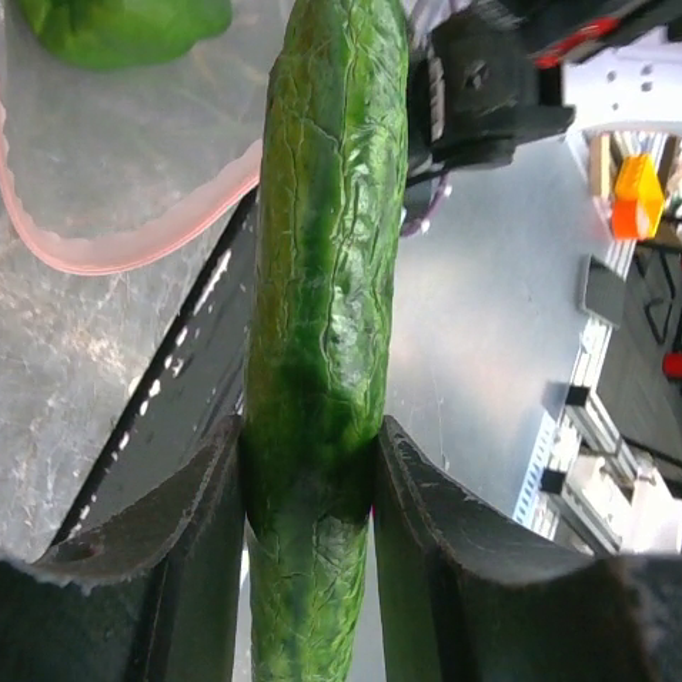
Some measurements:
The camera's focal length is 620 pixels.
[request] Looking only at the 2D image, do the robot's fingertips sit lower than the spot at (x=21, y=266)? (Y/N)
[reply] Y
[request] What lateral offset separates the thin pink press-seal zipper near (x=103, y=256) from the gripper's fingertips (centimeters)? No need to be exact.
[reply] 11 cm to the left
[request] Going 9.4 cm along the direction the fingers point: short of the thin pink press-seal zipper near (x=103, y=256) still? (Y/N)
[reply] Y
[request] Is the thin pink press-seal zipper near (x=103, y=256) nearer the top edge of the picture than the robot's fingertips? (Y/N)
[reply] Y
